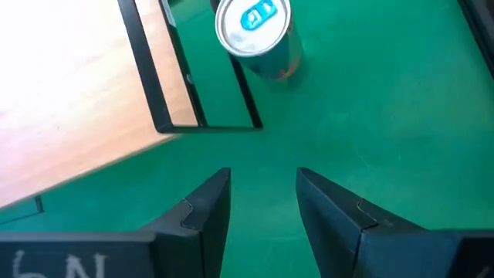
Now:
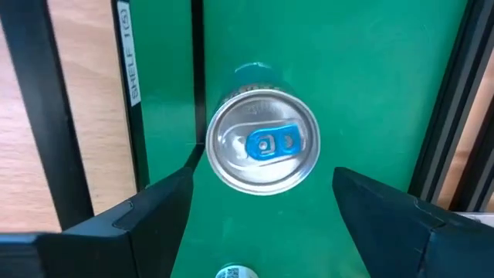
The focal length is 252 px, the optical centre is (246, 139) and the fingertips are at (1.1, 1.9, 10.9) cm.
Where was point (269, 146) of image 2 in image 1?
[256, 16]
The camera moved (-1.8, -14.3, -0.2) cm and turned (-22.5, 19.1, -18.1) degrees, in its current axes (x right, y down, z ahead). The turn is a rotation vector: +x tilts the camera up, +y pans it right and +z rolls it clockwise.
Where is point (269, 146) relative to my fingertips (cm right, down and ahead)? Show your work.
Match in image 1: (256, 16)
Lens distortion: small
Without the rotation = (256, 16) rotated by (22.5, -19.1, 18.1) degrees = (232, -150)
Parallax in y = -150 - 146 = -296 px
Pixels from centre = -150 - 139 = -289 px
Depth = (focal length * move down - pixels from centre * move ahead) / parallax = (252 * (-14.3) - (-289) * (-0.2)) / (-296) = (-3603.6 - 57.8) / (-296) = -3661.4 / (-296) = 12.4 cm
Right of the camera = (x - centre x) * depth / focal length = (269 - 246) * 12.4 / 252 = 1.1 cm
Down from the camera = (y - centre y) * depth / focal length = (146 - 139) * 12.4 / 252 = 0.3 cm
From the fingertips = (right, down, depth) - fingertips = (1.1, 0.3, 12.4) - (1.1, 1.9, 10.9) = (0.0, -1.6, 1.5) cm
Is that point where the fingertips would close? no
